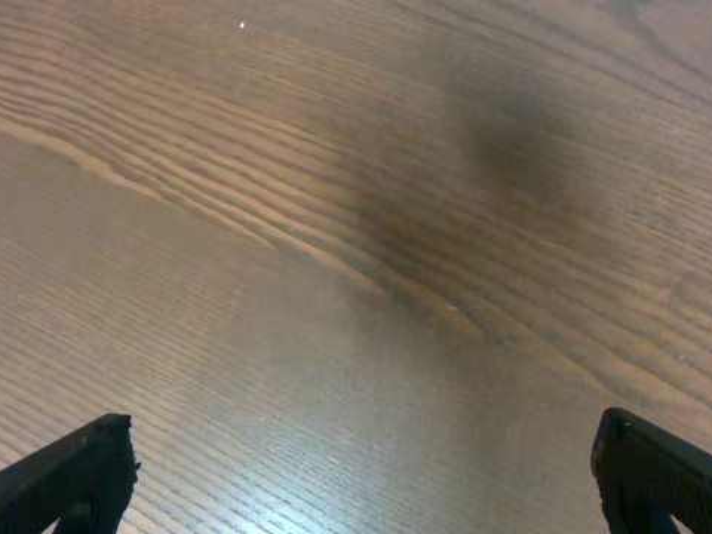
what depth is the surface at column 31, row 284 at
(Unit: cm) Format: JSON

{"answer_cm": 30.2}

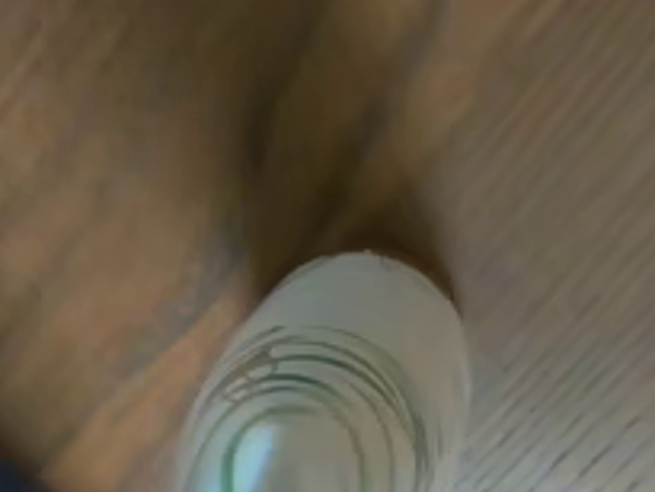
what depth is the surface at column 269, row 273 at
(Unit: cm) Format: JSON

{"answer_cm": 25.7}

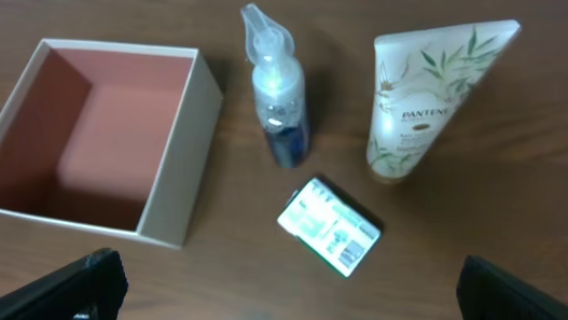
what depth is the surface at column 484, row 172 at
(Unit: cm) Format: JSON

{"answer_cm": 36.6}

